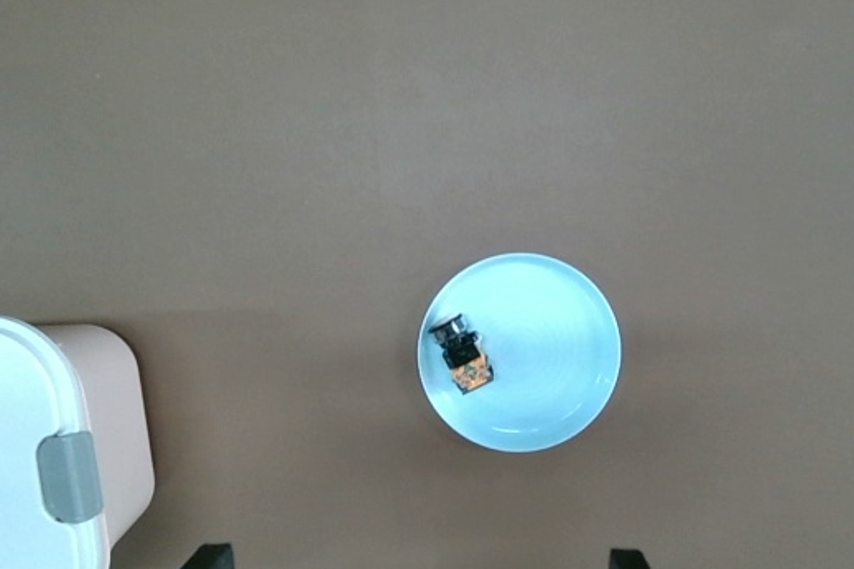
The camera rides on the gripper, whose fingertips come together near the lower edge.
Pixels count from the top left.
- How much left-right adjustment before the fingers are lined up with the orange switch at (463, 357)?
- The left-right offset of the orange switch at (463, 357) with respect to the end effector is 9 millimeters to the right.
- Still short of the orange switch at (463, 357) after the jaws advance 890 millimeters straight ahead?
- No
